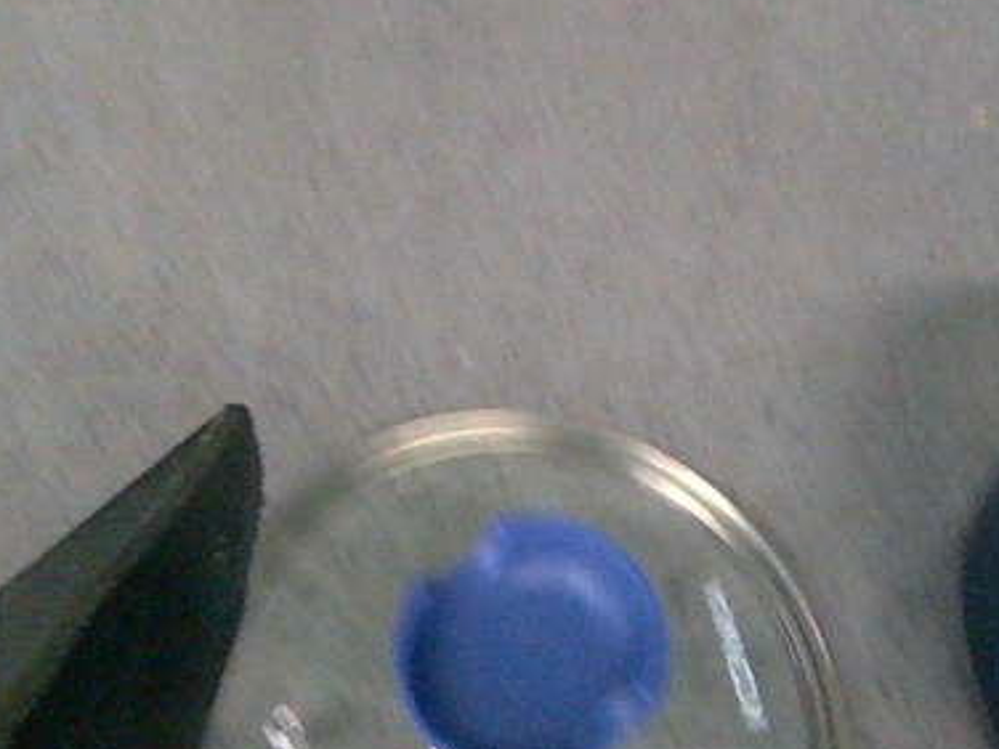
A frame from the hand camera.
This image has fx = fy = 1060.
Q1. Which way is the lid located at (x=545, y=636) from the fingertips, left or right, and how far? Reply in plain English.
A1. Just about 0.7 centimeters to the left.

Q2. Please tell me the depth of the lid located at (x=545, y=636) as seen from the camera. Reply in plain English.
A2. Somewhere near 23.7 centimeters.

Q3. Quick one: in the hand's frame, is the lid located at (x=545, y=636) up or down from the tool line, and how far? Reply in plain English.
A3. It's 12.9 centimeters down.

